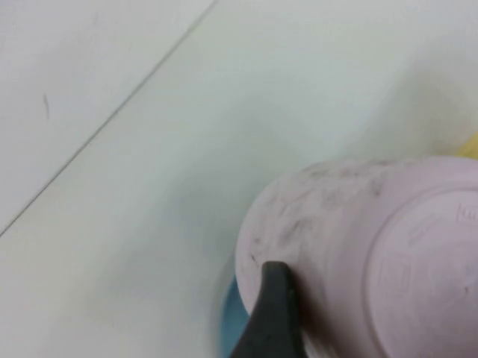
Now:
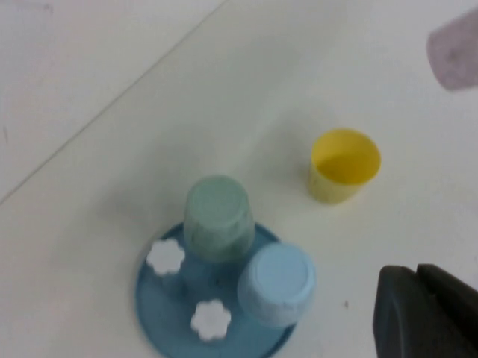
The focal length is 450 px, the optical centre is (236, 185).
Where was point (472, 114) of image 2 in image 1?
out of view
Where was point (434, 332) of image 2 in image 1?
on the gripper
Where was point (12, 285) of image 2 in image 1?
[73, 288]
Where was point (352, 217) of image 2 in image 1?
out of view
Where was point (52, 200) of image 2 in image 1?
[114, 173]
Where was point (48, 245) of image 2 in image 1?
[114, 234]
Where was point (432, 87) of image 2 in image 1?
out of view
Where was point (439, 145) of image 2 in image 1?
out of view
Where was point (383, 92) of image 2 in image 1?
out of view
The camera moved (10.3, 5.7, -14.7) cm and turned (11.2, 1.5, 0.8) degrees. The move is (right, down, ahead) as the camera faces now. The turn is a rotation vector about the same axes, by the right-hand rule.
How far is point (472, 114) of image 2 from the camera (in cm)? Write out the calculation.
In image 1: out of view, so can't triangulate
Depth ≈ 66.9 cm
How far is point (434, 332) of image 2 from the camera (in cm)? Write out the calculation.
In image 1: it moves with the camera, so can't triangulate
Depth ≈ 8.0 cm
